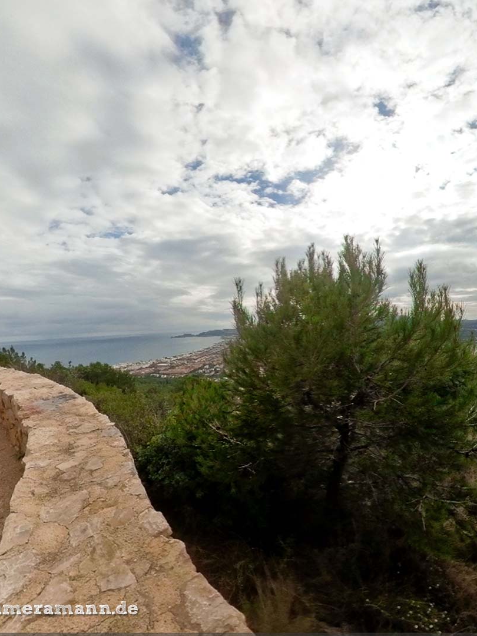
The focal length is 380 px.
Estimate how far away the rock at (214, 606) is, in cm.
173.7
